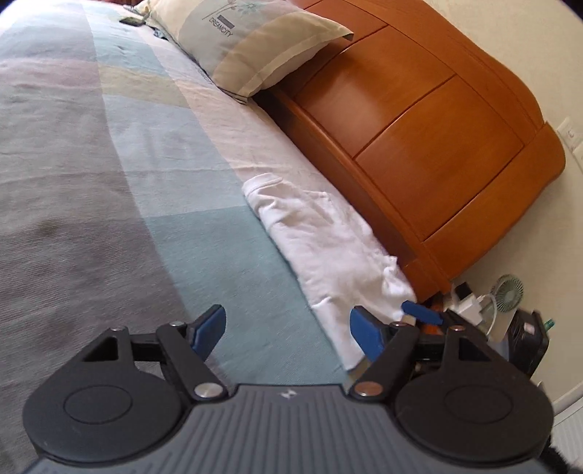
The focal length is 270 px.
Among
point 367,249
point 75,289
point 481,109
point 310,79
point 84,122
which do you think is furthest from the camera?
point 310,79

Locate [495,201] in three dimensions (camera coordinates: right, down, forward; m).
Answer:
(0.471, -0.105, 0.483)

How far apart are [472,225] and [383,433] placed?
614mm

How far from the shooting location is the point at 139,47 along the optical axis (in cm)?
44.2

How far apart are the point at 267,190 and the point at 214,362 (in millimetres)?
223

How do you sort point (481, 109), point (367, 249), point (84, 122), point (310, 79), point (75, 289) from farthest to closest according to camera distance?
point (310, 79)
point (481, 109)
point (367, 249)
point (84, 122)
point (75, 289)

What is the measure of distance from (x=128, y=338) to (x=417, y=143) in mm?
657

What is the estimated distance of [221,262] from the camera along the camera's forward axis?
0.831 feet

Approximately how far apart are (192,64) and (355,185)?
1.778 feet

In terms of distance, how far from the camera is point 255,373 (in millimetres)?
203

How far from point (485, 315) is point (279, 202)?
0.610 meters

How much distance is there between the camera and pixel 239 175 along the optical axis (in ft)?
1.247

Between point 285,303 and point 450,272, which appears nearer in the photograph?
point 285,303

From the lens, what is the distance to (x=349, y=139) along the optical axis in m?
0.632

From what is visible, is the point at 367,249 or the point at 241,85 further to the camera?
the point at 241,85

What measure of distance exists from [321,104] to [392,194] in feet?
1.009

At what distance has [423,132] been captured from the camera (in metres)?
0.548

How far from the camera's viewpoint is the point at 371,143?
60.7 cm

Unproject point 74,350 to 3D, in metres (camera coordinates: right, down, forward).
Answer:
(-0.131, 0.064, 0.119)

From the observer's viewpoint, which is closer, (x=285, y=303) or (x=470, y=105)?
(x=285, y=303)

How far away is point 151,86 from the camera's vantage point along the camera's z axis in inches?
14.56

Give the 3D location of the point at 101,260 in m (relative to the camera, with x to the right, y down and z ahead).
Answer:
(-0.140, 0.010, 0.168)

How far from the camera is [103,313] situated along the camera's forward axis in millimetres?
149
